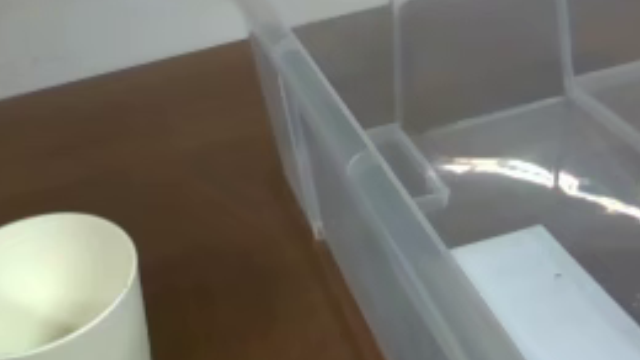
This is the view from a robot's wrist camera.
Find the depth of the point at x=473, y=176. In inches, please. It's 17.2 inches away.
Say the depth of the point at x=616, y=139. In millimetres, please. The point at x=616, y=139 sits about 452 millimetres away.
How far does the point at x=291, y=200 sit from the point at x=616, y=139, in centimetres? They're about 17.4 centimetres apart.
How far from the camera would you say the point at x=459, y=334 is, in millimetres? I'd say 176 millimetres.
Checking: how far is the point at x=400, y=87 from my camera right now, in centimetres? Around 46.3 centimetres.
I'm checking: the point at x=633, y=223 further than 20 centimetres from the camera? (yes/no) Yes
